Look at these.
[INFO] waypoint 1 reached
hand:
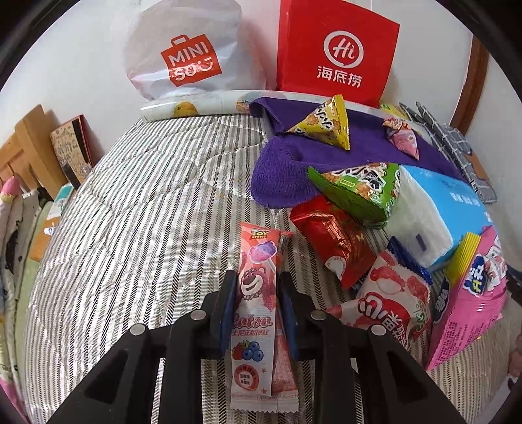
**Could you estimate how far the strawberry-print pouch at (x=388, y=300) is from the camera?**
8.9 cm.

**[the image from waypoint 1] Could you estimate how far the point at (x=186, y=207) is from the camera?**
16.6 cm.

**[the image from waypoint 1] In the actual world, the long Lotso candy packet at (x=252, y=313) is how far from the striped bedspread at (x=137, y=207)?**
14.4 cm.

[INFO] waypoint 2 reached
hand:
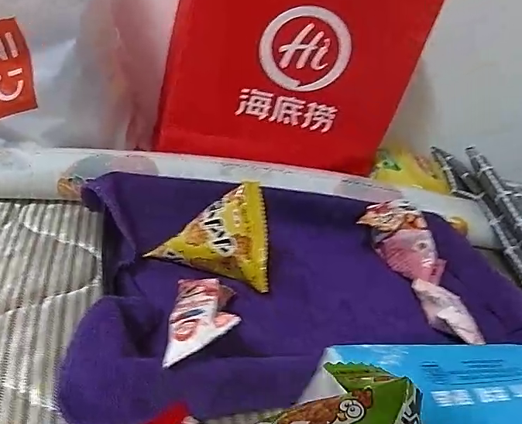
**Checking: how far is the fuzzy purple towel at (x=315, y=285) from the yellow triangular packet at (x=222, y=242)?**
8.7 cm.

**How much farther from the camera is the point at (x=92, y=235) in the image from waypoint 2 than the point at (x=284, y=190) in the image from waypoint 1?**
19.8 cm.

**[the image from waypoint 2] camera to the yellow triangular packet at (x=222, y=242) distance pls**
31.3 cm.

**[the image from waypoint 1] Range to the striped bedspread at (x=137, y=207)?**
16.3 cm.

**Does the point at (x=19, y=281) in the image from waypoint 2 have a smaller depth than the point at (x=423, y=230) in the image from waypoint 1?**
No.

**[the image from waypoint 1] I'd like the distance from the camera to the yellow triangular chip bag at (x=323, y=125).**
22.4 cm.

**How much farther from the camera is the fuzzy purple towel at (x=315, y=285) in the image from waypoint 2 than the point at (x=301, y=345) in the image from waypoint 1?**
29.4 cm.

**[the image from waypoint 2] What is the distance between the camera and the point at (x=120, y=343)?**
21.1 cm.

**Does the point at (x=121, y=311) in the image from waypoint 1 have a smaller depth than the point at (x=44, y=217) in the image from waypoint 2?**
Yes.

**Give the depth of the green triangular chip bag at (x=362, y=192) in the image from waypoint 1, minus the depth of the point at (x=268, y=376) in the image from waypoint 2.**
-11.5 cm.

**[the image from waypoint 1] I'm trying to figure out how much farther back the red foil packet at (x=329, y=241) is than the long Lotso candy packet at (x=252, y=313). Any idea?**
3.3 cm.

